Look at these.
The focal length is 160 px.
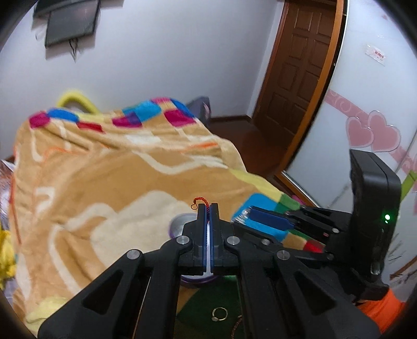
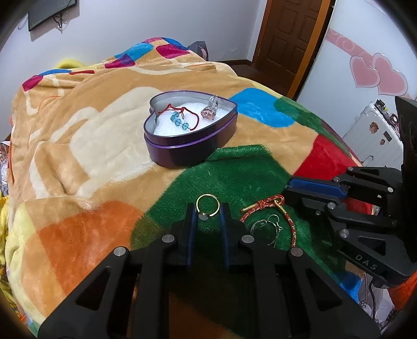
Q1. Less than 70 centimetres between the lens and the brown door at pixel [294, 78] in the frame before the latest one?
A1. No

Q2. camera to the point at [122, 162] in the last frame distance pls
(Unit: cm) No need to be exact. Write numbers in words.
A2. Fourteen centimetres

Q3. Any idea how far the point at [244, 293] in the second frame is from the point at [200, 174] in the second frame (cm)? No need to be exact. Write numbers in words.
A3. Eleven centimetres

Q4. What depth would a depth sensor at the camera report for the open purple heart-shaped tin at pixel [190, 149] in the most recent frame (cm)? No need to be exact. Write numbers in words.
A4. Thirteen centimetres

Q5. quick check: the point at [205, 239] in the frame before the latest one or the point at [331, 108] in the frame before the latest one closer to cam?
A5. The point at [205, 239] in the frame before the latest one

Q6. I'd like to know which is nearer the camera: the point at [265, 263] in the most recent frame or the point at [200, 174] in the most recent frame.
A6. The point at [265, 263] in the most recent frame

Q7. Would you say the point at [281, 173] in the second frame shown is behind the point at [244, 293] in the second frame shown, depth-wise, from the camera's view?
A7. Yes

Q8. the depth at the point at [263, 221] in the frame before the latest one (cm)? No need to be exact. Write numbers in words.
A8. Seventeen centimetres

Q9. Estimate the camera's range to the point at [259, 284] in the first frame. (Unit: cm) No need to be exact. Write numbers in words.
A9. Five centimetres

